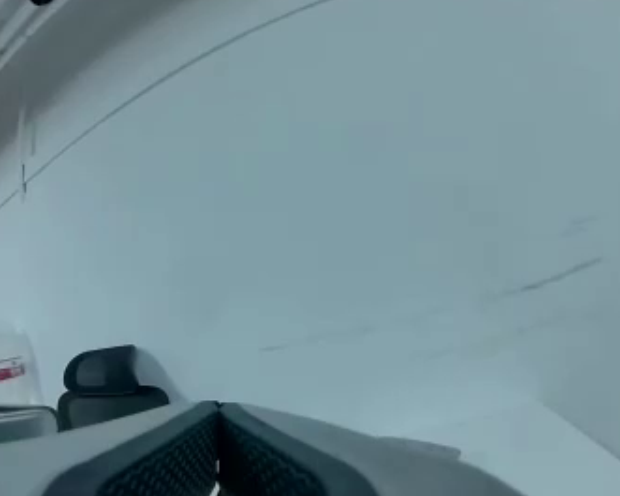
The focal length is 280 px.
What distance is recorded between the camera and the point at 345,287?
2.521 feet

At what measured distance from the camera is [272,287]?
2.612ft

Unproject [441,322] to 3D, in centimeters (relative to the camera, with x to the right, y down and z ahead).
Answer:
(34.2, 18.5, 72.3)

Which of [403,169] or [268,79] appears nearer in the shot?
[403,169]

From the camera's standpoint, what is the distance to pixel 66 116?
103.4 centimetres

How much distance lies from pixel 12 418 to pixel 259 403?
750 millimetres

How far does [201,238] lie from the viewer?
84.2 centimetres

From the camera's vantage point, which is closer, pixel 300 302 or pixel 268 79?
pixel 300 302

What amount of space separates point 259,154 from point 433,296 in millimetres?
629

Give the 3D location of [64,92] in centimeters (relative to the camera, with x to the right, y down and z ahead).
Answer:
(-126.4, -90.6, 106.4)

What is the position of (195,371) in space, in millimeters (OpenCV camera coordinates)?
(-350, 400, 801)

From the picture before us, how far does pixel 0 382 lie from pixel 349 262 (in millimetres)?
1613

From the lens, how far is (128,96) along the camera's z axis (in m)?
0.965

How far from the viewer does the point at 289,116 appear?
0.840 m

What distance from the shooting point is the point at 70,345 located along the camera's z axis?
892mm

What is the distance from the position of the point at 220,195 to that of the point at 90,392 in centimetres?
85.5

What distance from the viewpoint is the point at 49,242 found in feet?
3.166

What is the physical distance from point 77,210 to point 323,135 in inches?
41.17

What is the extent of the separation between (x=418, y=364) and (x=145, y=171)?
107.7cm

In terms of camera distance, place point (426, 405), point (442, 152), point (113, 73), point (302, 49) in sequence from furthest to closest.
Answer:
1. point (113, 73)
2. point (302, 49)
3. point (442, 152)
4. point (426, 405)

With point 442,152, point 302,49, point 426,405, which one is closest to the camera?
point 426,405

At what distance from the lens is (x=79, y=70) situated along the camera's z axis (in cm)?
106.1

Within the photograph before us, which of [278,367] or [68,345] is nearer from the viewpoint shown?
[278,367]
